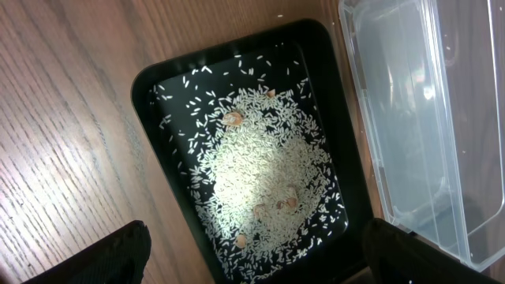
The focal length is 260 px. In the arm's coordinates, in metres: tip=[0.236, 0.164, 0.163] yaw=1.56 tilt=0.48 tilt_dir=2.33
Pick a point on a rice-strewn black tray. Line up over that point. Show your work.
Rice-strewn black tray: at (297, 42)
Spot straight below the gripper: (193, 153)
Gap right in the picture ≈ 0.111 m
Gap up in the picture ≈ 0.116 m
Picture right, in the arm's axes = (cos(yaw), sin(yaw)) = (cos(1.56), sin(1.56)) = (0.011, 1.000)
Picture up, in the arm's axes = (-sin(yaw), cos(yaw)) = (-1.000, 0.011)
Move = gap right * picture right + gap up * picture up = 0.111 * (0.011, 1.000) + 0.116 * (-1.000, 0.011) = (-0.115, 0.112) m
Target = tip + move = (0.236, 0.164) + (-0.115, 0.112) = (0.121, 0.276) m
Length of the move = sqrt((-0.115)^2 + 0.112^2) = 0.161 m
Already lined up (within 0.02 m)? 0.161 >= 0.02, so no
